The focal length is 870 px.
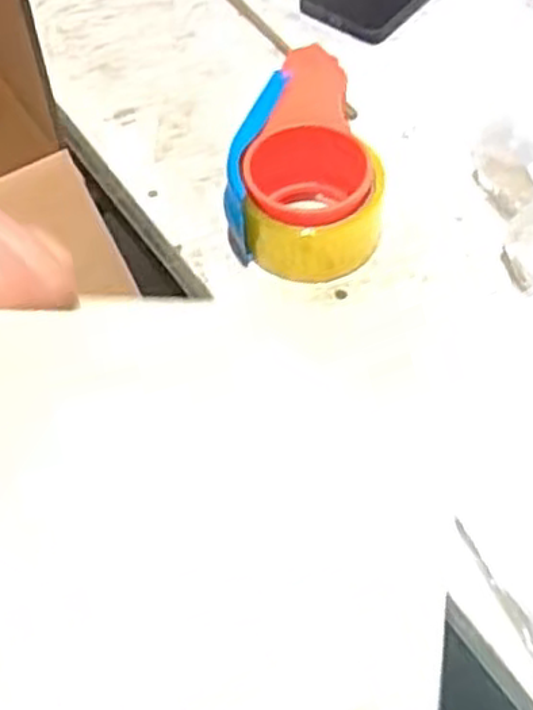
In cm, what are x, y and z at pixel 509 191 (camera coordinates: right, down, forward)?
(16.1, -10.8, 57.4)

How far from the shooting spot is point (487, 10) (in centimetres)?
72.4

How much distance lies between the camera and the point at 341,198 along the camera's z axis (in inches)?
20.63

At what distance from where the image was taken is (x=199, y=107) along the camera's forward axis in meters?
0.650

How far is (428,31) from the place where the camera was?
0.704 meters

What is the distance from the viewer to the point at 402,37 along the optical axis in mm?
703

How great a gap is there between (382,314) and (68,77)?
32.0 cm

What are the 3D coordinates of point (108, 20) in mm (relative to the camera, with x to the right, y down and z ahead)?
(-124, -263, 712)

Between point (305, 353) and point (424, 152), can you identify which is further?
point (424, 152)

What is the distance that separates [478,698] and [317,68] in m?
0.421

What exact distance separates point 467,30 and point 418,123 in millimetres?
126

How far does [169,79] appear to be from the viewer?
2.196ft

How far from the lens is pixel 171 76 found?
672 millimetres

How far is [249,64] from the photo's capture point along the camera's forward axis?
0.671 metres

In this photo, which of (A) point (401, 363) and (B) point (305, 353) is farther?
(A) point (401, 363)

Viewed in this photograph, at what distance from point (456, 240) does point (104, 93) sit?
0.943ft

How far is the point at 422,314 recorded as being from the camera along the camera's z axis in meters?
0.542

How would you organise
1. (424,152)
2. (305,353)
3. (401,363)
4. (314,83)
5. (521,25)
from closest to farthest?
(305,353)
(401,363)
(314,83)
(424,152)
(521,25)

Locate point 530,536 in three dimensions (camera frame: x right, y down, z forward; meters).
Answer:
(0.144, 0.099, 0.460)

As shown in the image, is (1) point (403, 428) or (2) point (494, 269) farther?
(2) point (494, 269)

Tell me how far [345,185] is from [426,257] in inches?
3.17

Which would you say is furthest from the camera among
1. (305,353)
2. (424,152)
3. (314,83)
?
(424,152)
